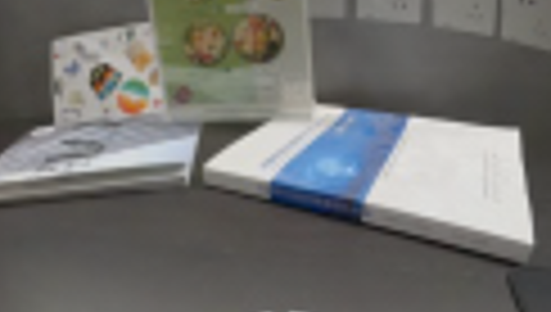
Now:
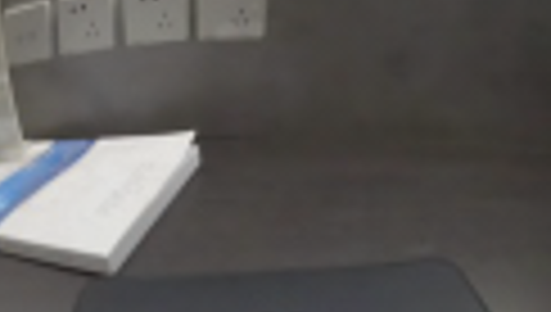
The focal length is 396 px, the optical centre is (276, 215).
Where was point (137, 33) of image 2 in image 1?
[446, 17]
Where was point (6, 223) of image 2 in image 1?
[374, 192]
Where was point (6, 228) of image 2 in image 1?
[378, 197]
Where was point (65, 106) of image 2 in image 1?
[352, 73]
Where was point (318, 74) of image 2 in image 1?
out of view
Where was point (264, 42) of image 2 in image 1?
out of view
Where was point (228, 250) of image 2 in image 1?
out of view
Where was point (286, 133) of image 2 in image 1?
out of view
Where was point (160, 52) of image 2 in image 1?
[465, 40]
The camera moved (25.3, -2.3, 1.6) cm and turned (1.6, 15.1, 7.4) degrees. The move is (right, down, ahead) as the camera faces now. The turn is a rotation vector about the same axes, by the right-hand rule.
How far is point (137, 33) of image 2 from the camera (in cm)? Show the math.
Match in image 1: (446, 17)
Lens distortion: too large to triangulate
Depth ≈ 47.1 cm
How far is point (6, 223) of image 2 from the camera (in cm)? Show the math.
Match in image 1: (374, 192)
Lens distortion: too large to triangulate
Depth ≈ 31.5 cm
